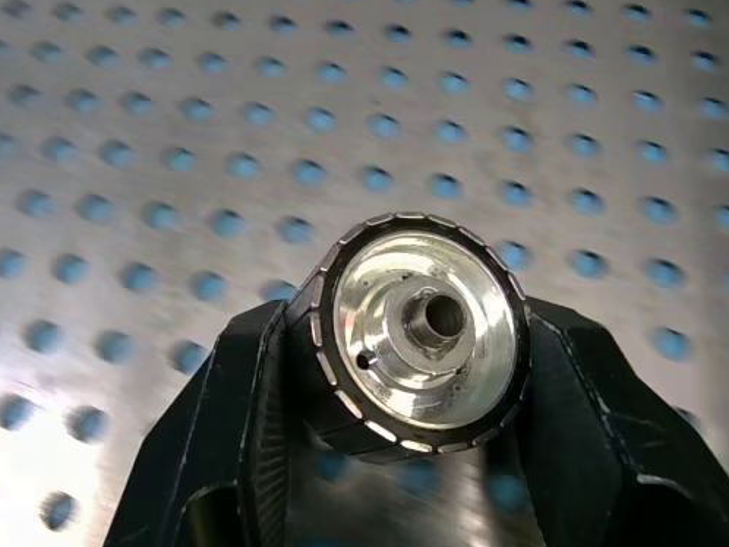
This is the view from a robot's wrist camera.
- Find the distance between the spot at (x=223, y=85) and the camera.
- 14.3 cm
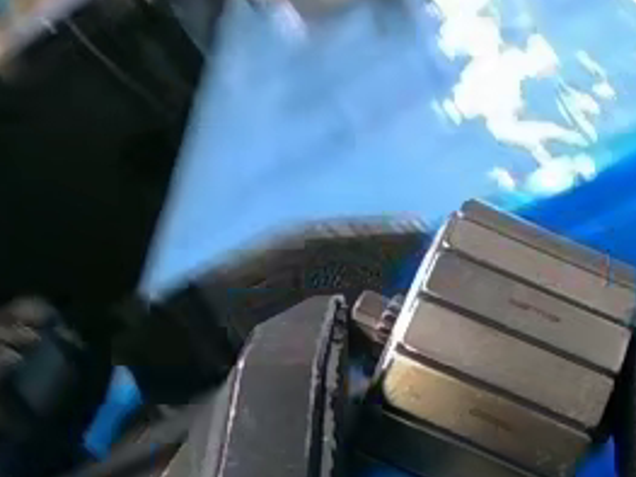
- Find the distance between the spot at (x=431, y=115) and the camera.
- 43.3 cm
